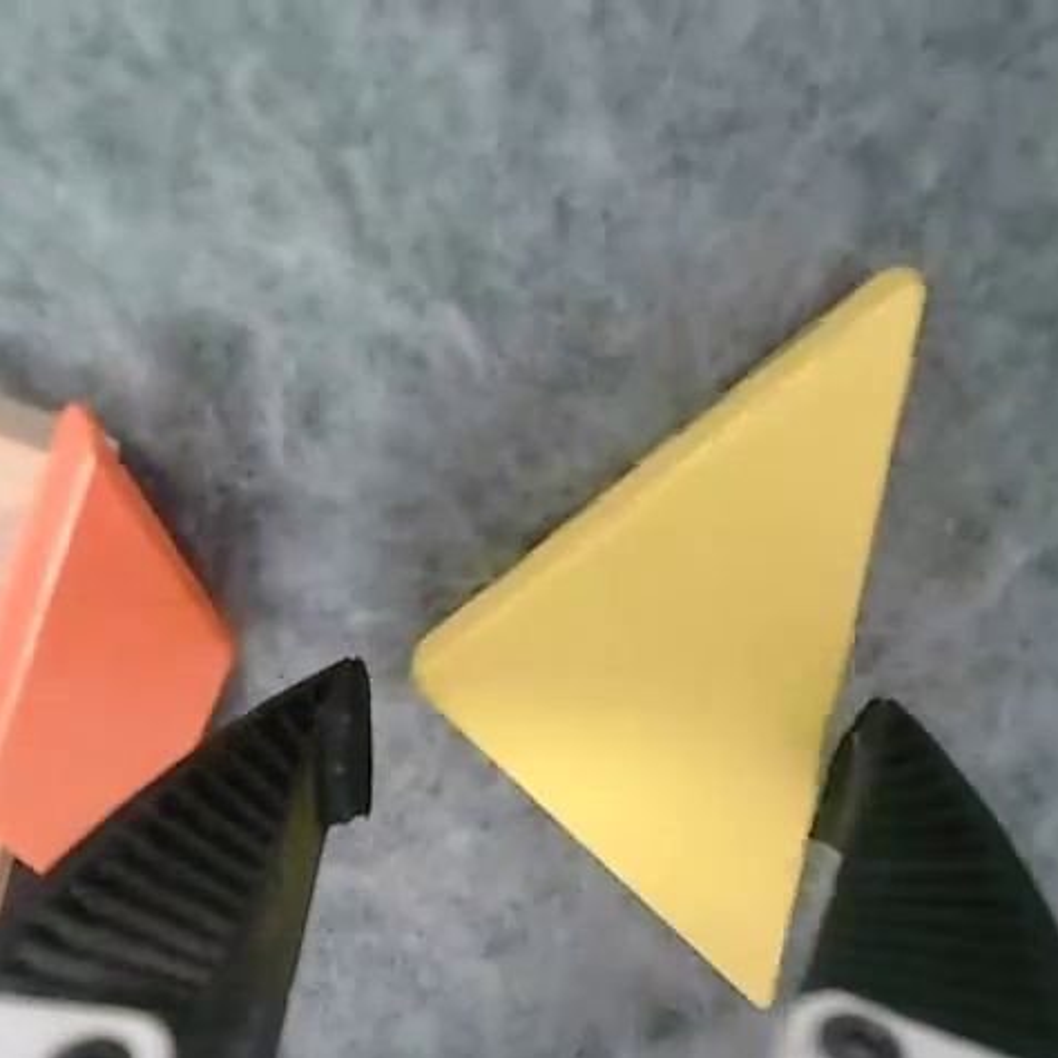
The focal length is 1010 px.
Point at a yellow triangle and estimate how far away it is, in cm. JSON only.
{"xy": [717, 545], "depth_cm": 10.5}
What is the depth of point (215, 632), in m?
0.115
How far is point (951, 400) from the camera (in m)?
0.109
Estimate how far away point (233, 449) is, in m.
0.115
